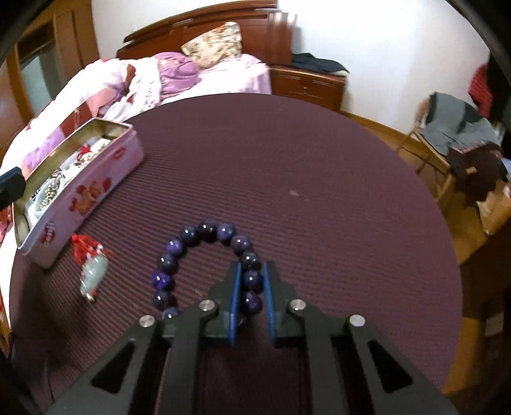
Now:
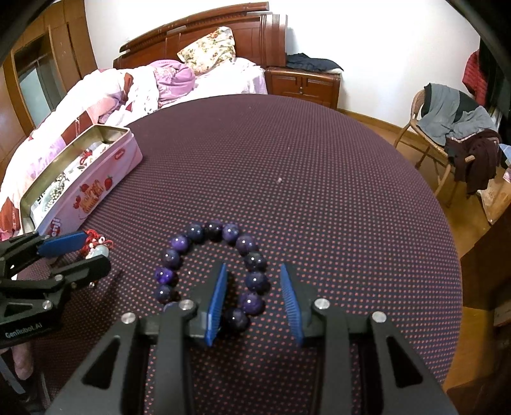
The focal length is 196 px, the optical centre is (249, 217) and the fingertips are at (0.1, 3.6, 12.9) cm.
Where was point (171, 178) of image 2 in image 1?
[172, 179]
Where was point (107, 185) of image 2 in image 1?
[106, 186]
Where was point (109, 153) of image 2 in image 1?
[108, 151]
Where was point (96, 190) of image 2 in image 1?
[93, 191]
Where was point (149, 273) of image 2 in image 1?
[145, 279]
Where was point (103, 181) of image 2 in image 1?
[102, 182]
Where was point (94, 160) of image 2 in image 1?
[92, 159]
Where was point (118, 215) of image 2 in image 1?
[115, 219]
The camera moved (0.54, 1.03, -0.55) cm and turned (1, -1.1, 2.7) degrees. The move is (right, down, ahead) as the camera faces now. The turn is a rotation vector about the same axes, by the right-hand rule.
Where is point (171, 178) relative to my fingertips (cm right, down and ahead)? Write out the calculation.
Same point in image 1: (172, 179)
Lens distortion: small
Without the rotation = (172, 179) rotated by (-1, 1.1, -2.7) degrees = (175, 186)
Disparity in y = 186 − 178 = 8 px, too small to triangulate
Depth ≈ 20.1 cm
Right of the camera ≈ -8.6 cm
Down from the camera ≈ -4.4 cm
From the fingertips = (right, down, depth) − fingertips = (-8.6, -4.4, 20.1) − (0.1, 3.6, 12.9) = (-8.7, -8.0, 7.2) cm
If I closed now, would that point be between the fingertips? no
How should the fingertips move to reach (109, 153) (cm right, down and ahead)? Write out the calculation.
Same point in image 1: (108, 151)
Lens distortion: too large to triangulate
Depth ≈ 18.4 cm
Right of the camera ≈ -17.0 cm
Down from the camera ≈ -7.9 cm
From the fingertips = (right, down, depth) − fingertips = (-17.0, -7.9, 18.4) − (0.1, 3.6, 12.9) = (-17.1, -11.5, 5.5) cm
If I closed now, would that point be between the fingertips? no
